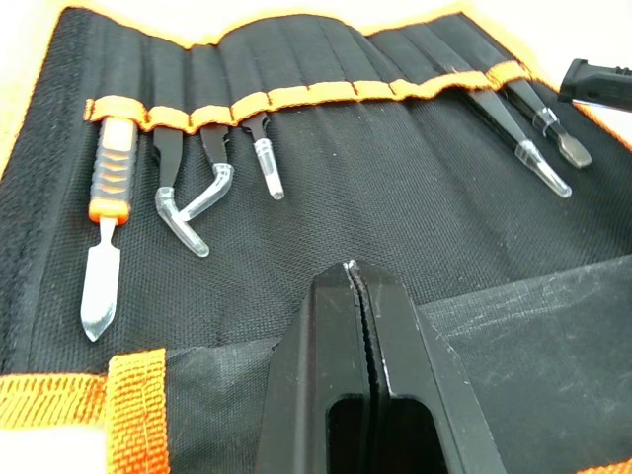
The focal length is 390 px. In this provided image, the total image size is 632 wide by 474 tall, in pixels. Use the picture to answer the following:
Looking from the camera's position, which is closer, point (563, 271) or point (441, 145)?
point (563, 271)

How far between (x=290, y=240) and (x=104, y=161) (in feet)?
0.19

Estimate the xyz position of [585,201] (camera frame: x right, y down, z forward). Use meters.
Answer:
(0.086, -0.010, 0.123)

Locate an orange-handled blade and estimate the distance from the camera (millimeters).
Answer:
[105,238], 100 millimeters

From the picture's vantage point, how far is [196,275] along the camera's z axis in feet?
0.33

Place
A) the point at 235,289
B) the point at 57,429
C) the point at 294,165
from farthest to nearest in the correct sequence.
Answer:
the point at 294,165 > the point at 235,289 > the point at 57,429

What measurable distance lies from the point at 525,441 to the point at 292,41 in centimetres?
16.2

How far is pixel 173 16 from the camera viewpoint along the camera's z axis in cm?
18.1

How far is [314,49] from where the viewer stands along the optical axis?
16.5 cm

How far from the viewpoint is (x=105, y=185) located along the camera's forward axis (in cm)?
10.7

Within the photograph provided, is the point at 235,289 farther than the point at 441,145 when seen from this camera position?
No

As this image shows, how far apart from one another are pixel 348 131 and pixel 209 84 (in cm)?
5.9

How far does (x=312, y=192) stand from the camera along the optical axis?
11.9cm

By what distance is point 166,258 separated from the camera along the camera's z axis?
102 mm

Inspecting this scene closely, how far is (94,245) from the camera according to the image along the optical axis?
10.1 centimetres

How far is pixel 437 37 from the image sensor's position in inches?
7.26

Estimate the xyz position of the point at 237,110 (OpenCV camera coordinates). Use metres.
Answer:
(-0.027, -0.044, 0.137)

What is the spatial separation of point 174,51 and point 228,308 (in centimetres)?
12.2
